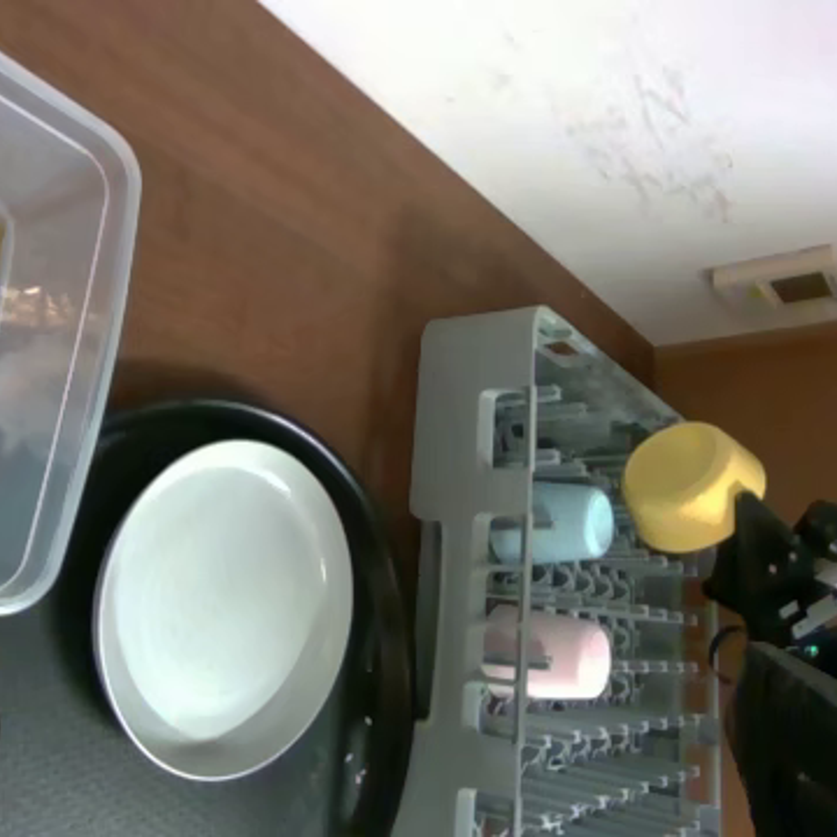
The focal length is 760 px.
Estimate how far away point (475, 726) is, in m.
0.53
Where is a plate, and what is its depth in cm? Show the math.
Position in the image: (222, 589)
Edge pixels: (202, 780), (244, 443)
Apparent span = √((244 − 202)² + (780 − 443)²) = 340 px
Physical span ≈ 18.6 cm
Distance = focal length × physical span / apparent span = 760 × 18.6 / 340 = 41.6 cm
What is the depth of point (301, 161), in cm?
54.2
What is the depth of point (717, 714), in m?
0.87
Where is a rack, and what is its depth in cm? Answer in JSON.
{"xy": [575, 768], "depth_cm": 66.7}
